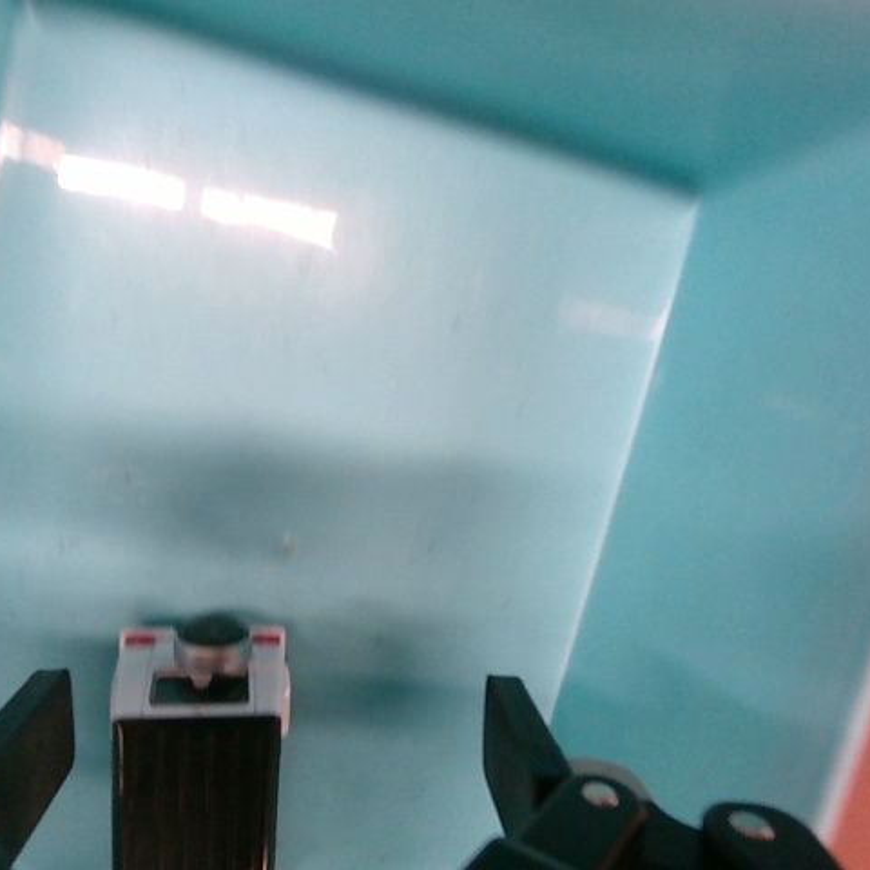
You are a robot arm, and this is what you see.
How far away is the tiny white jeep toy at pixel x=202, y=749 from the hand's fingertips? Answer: approx. 3 cm
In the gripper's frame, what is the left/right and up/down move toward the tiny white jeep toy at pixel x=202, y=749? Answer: left: 2 cm, down: 2 cm
